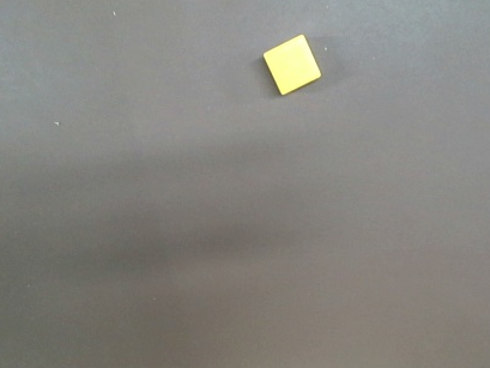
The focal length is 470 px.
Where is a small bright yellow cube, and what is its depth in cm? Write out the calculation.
Position in the image: (292, 64)
Edge pixels: (283, 44), (302, 85)
Span in pixels = √((302 − 283)² + (85 − 44)²) = 45 px
Actual span ≈ 4.9 cm
Distance from the camera = focal length × actual span ÷ span in pixels = 470 × 4.9 ÷ 45 = 51.2 cm
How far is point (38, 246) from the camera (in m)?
0.635
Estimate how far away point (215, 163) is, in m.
0.598
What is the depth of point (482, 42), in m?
0.550
